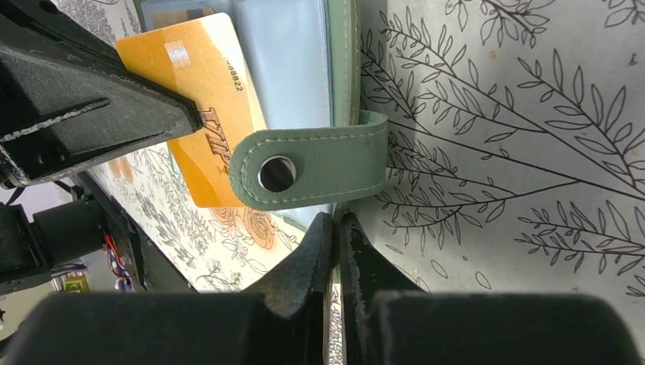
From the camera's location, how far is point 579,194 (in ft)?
0.31

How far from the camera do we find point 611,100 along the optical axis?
0.08 meters

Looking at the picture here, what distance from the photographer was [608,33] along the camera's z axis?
8.0cm

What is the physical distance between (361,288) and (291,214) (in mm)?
111

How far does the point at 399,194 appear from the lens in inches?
5.43

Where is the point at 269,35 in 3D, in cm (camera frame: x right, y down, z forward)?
(-1.9, -5.3, 14.4)

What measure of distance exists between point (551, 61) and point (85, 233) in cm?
48.4

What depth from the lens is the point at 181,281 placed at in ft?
1.18

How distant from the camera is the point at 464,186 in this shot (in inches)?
4.64

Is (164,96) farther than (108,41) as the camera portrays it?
No

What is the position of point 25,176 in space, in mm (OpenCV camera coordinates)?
(-129, -3, 181)

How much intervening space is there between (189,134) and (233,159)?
0.09 m

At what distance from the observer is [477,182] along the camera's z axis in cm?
11.4

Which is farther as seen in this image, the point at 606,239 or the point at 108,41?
the point at 108,41

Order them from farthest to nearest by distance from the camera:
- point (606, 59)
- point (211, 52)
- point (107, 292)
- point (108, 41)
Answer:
point (108, 41) → point (211, 52) → point (606, 59) → point (107, 292)

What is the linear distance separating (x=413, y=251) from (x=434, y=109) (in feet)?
0.17

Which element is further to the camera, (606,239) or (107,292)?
(606,239)

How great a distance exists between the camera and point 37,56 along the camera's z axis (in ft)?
0.52

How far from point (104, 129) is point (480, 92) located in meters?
0.16

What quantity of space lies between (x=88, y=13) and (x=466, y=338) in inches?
14.85

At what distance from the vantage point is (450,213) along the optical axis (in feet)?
0.41

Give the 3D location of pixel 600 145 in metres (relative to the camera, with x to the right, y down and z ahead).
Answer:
(0.063, -0.008, 0.088)

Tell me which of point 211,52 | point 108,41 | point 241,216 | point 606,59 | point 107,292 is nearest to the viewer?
point 107,292
